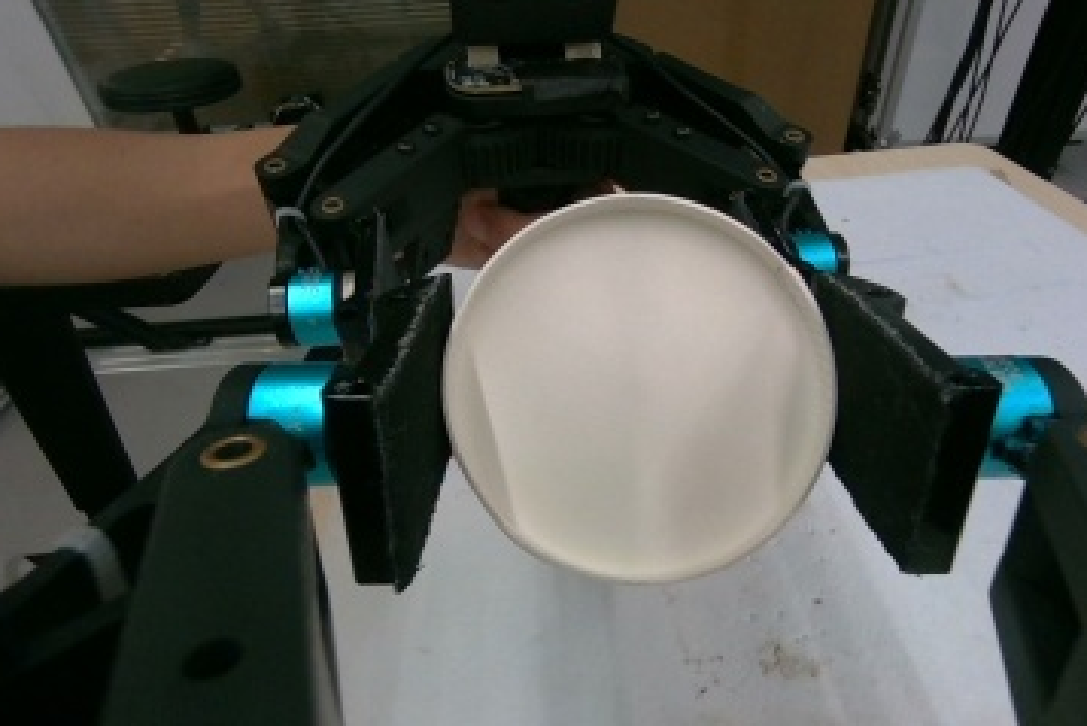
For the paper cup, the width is 0.052 metres.
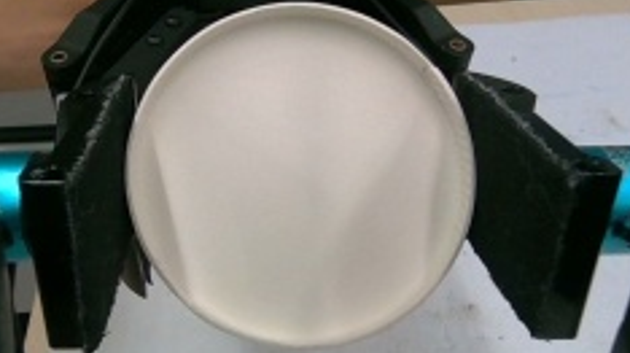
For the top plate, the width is 0.052 metres.
